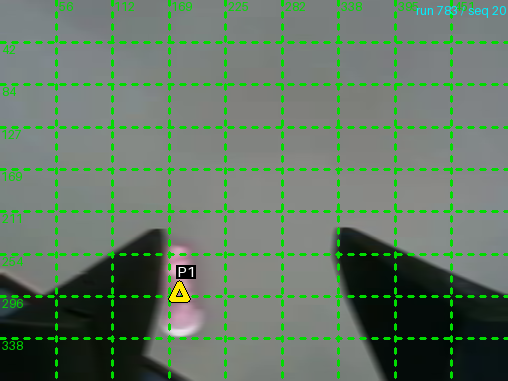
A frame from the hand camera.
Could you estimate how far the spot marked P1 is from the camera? 24.8 cm.
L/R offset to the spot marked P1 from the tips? 4.4 cm to the left.
